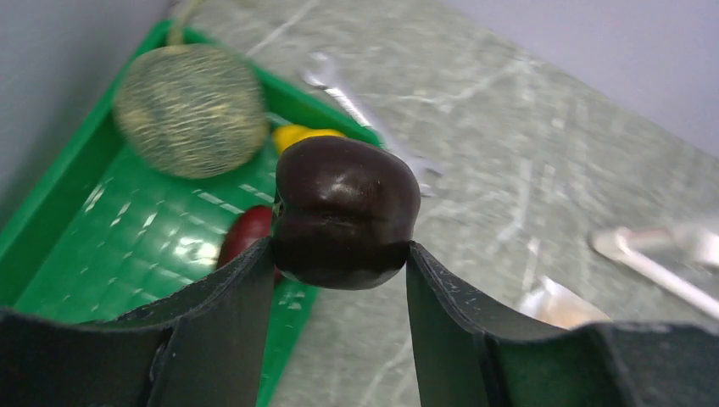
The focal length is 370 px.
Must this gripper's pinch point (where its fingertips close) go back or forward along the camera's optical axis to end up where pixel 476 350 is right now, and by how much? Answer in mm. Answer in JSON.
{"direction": "back", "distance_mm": 88}

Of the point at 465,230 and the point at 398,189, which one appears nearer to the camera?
the point at 398,189

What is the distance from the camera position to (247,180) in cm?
39.5

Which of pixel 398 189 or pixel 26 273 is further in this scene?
pixel 26 273

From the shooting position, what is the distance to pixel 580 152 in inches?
21.61

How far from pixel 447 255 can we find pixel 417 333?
1.135 feet

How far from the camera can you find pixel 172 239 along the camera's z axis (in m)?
0.364

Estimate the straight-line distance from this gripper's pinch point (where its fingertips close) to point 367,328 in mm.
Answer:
286

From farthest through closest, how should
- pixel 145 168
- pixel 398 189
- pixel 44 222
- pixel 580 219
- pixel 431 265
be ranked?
pixel 580 219, pixel 145 168, pixel 44 222, pixel 398 189, pixel 431 265

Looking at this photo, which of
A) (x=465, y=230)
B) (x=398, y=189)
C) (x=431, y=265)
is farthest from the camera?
(x=465, y=230)

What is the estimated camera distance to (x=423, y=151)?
468 mm

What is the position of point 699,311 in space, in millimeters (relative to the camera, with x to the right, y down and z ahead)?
(530, 165, 564)

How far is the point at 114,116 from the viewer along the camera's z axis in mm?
325

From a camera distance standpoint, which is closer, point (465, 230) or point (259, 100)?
point (259, 100)

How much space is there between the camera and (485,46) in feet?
1.735

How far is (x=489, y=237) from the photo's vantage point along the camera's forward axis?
0.476 meters

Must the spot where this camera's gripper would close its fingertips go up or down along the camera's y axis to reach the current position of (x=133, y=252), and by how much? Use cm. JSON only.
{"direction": "down", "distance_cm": 2.7}

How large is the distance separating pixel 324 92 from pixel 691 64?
505 millimetres

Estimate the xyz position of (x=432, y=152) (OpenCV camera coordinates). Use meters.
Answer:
(0.096, -0.069, 0.473)

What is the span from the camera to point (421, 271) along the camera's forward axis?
11.3cm

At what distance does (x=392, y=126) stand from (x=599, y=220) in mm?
347

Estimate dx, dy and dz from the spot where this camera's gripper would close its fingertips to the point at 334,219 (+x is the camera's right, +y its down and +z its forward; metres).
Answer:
(-0.002, -0.013, -0.019)

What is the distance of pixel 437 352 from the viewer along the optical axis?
0.092 m

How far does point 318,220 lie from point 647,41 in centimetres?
58.1

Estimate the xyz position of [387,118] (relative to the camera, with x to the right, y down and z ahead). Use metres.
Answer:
(0.036, -0.110, 0.461)

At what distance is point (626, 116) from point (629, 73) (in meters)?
0.083

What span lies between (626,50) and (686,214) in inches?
11.72
